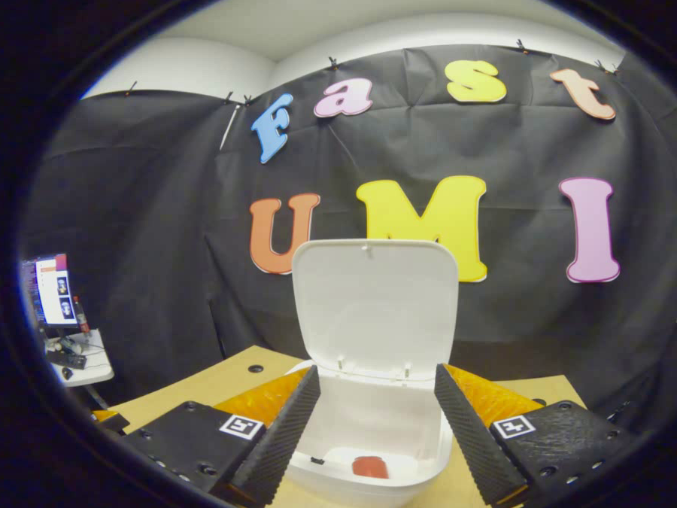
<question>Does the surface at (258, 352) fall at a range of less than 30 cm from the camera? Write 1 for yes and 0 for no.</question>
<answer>0</answer>
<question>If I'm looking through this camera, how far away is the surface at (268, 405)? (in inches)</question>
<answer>Its depth is about 3.6 in.</answer>
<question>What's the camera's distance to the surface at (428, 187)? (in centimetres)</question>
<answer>It's roughly 55.7 cm from the lens.</answer>
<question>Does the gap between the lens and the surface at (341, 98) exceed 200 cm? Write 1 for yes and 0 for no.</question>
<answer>0</answer>
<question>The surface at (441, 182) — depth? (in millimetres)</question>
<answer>Estimated at 538 mm.</answer>
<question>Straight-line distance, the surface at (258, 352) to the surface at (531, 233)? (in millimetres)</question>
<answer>Somewhere around 977 mm.</answer>
